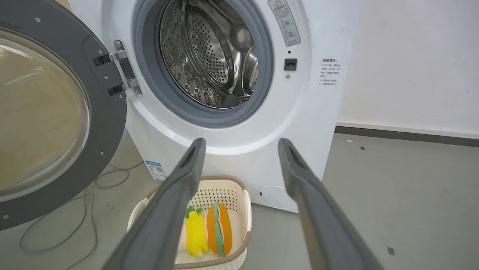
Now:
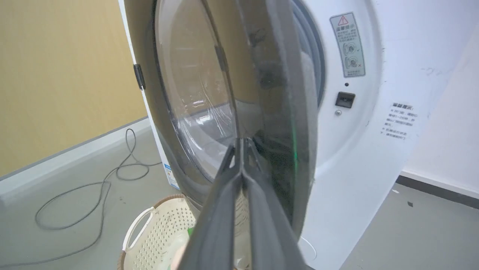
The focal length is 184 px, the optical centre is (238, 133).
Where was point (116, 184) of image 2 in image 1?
[99, 193]
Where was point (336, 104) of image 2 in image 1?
[285, 69]
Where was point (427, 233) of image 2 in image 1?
[379, 166]
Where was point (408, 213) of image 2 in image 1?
[362, 155]
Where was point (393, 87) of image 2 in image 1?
[320, 47]
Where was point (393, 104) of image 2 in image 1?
[323, 60]
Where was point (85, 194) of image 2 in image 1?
[68, 211]
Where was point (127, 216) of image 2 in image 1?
[119, 218]
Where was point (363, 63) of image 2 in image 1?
[298, 33]
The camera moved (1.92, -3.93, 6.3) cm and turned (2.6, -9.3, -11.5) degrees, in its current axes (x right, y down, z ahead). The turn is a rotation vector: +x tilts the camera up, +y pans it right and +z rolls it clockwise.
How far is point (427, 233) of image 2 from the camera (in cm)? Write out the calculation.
Same point in image 1: (379, 166)
Lens distortion: too large to triangulate
Depth ≈ 56.8 cm
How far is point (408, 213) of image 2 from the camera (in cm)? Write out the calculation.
Same point in image 1: (362, 155)
Lens distortion: too large to triangulate
Depth ≈ 63.3 cm
